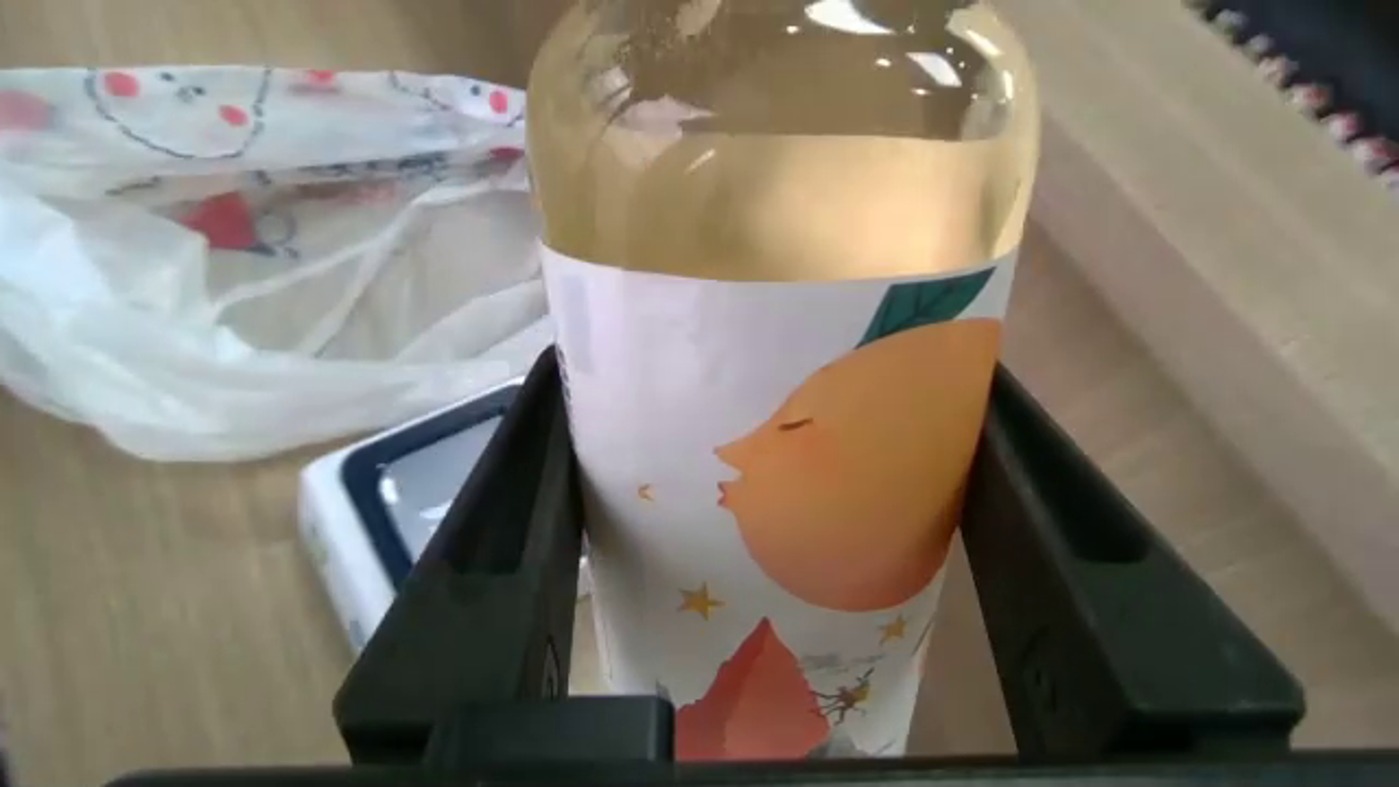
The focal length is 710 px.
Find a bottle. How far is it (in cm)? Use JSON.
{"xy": [783, 143], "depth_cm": 6.9}
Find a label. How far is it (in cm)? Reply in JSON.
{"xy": [779, 401], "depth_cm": 7.9}
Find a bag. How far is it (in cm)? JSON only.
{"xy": [274, 291], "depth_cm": 37.3}
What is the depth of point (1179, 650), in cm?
6.7
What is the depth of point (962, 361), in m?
0.08
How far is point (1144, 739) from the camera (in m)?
0.06
